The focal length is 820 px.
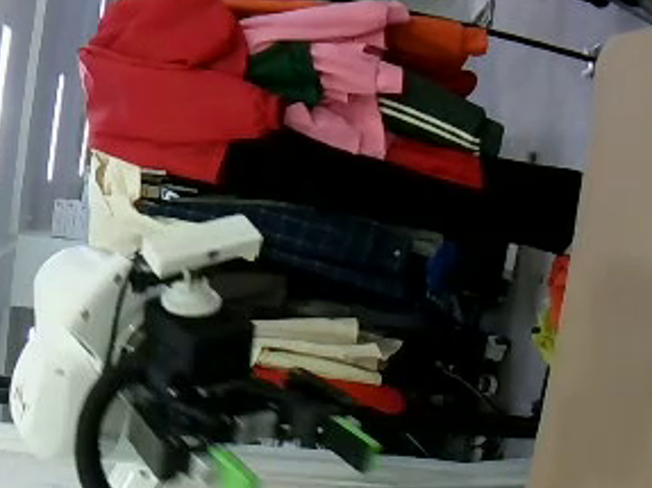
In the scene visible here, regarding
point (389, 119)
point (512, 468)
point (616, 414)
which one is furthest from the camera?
point (512, 468)

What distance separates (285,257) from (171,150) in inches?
13.79

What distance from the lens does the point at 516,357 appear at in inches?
119.99

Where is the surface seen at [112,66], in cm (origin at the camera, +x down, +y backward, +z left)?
(-41.0, -179.6, 47.3)

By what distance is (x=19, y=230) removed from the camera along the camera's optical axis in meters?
5.68

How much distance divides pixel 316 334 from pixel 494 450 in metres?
1.24

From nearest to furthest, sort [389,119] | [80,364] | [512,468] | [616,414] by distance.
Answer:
[80,364], [616,414], [389,119], [512,468]

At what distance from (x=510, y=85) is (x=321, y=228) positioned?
1.74 meters

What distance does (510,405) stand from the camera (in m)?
3.04

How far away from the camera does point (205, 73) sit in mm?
1769

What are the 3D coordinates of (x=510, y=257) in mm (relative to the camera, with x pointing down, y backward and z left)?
(45, -3242, -737)

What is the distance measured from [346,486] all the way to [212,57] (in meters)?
1.15

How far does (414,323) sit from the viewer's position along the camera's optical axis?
6.764 ft

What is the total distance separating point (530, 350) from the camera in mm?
2928

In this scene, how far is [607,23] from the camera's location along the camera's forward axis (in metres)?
2.52

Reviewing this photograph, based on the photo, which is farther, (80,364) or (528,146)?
(528,146)

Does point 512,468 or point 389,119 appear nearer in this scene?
point 389,119

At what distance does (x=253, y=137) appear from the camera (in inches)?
70.24

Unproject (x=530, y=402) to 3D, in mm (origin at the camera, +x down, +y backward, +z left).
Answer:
(555, -2867, -745)

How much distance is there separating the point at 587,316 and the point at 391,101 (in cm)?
105.5

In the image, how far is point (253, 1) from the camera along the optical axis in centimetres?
187.4

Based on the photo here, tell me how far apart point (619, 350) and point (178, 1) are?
1.34m
